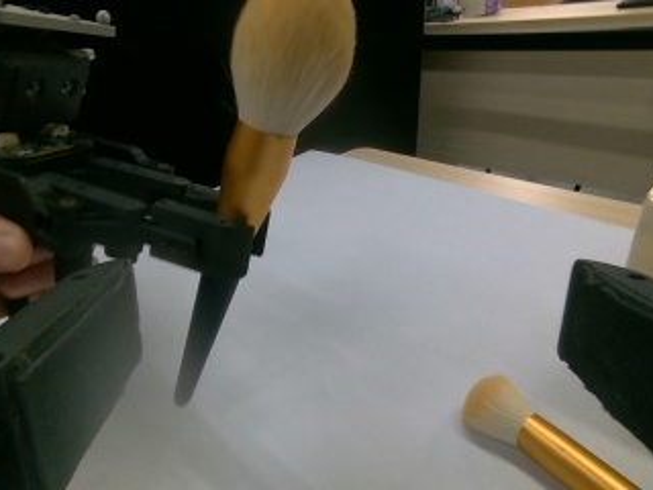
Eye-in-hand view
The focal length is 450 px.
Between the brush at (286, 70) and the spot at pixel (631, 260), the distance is 175mm.
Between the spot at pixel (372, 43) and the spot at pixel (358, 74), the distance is 88mm.
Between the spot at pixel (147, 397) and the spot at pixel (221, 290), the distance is 129mm.
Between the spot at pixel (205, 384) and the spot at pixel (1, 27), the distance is 205mm.
